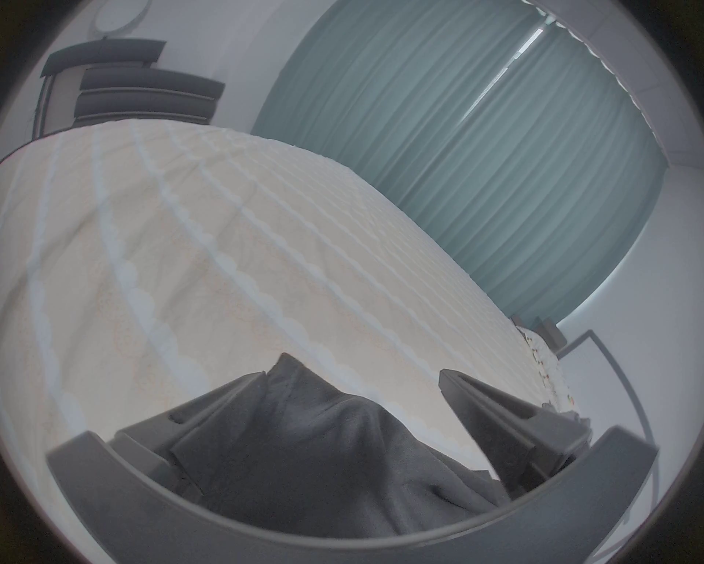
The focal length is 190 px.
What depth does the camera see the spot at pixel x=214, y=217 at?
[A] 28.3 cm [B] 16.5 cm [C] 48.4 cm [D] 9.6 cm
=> [B]
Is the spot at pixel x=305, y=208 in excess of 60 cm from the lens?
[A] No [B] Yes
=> [A]
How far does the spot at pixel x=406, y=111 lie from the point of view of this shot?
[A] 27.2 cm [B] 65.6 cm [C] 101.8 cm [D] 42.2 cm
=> [C]
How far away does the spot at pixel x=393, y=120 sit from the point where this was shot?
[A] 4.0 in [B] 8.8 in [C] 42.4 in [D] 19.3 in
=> [C]
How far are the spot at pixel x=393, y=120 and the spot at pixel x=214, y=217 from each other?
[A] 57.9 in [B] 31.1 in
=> [A]
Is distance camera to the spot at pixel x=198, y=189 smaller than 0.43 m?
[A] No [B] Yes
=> [B]
